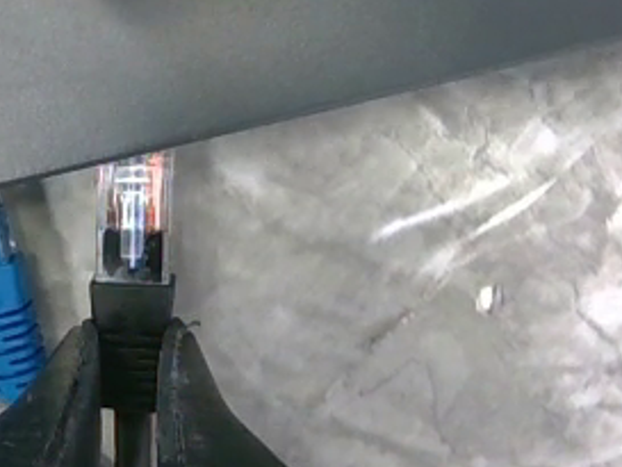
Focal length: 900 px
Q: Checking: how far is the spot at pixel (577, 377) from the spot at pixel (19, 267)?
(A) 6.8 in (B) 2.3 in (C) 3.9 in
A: (C)
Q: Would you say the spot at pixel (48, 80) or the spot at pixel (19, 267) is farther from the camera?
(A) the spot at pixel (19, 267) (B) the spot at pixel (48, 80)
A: (A)
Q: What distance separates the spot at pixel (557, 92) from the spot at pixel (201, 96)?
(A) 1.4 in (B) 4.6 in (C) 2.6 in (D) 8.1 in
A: (C)
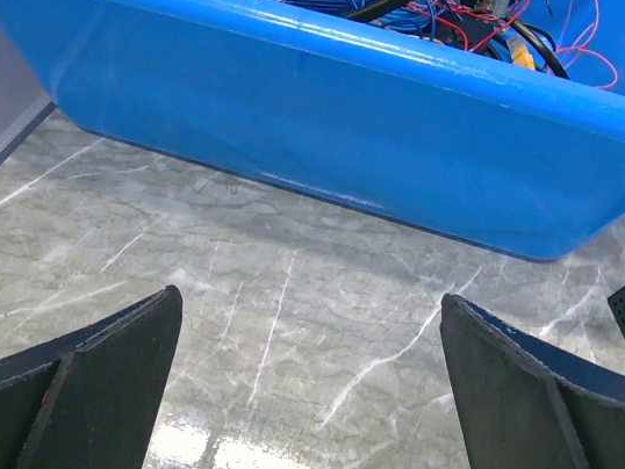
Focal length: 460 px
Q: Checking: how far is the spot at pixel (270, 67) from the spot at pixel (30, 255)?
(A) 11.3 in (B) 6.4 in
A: (B)
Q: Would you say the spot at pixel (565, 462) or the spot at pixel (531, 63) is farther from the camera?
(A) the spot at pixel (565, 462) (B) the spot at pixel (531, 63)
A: (B)
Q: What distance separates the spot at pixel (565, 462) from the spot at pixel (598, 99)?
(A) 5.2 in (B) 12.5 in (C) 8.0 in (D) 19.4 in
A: (A)
